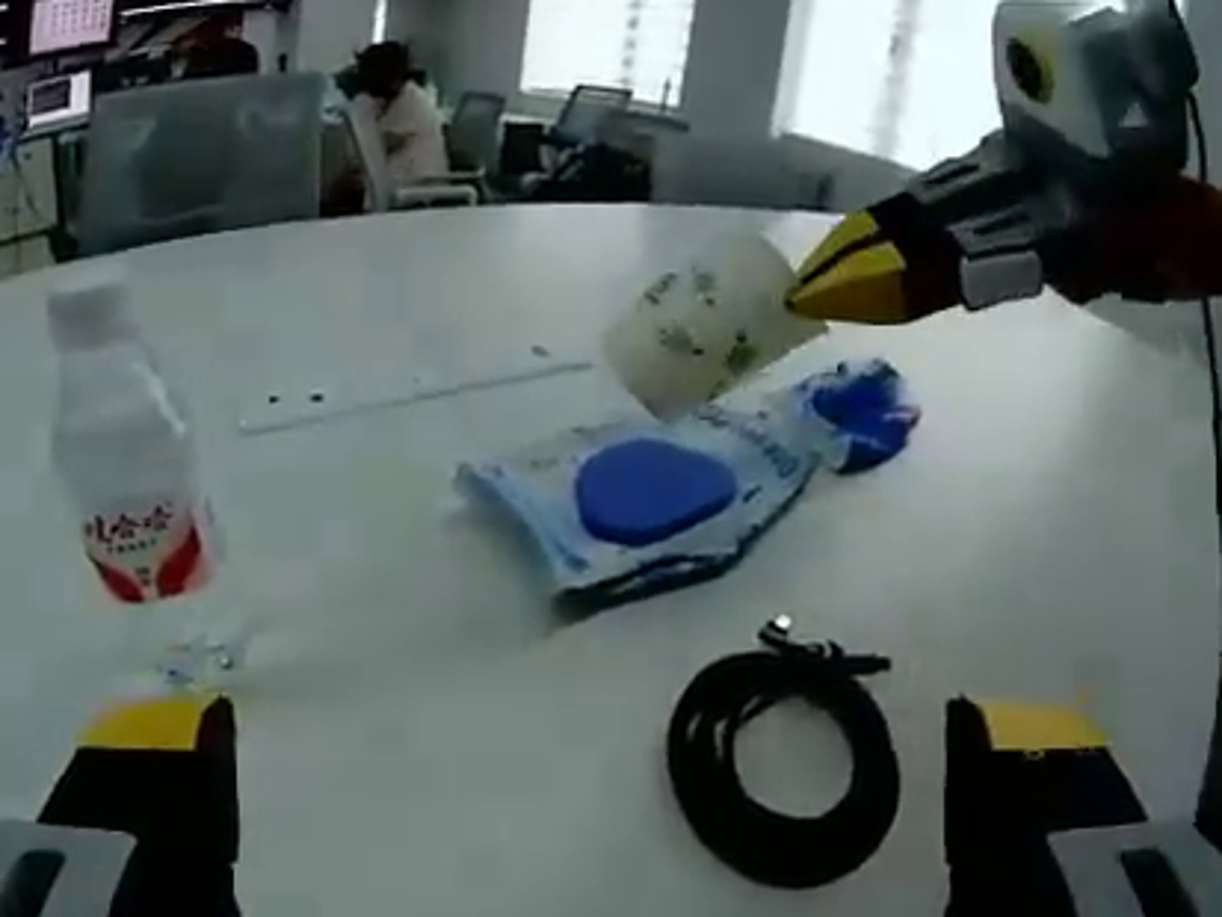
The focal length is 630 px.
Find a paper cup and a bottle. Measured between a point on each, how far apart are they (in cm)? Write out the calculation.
Paper cup: pixel (711, 320), depth ~ 26.8 cm
Bottle: pixel (125, 433), depth ~ 15.7 cm
Offset in the image plane ~ 20.5 cm
Depth offset = 26.8 - 15.7 = 11.1 cm
Total distance = sqrt(offset in the image plane**2 + depth offset**2) = sqrt(20.5**2 + 11.1**2) = 23.3 cm
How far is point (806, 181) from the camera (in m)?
2.772
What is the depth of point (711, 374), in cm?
27.6
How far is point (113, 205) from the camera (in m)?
0.776
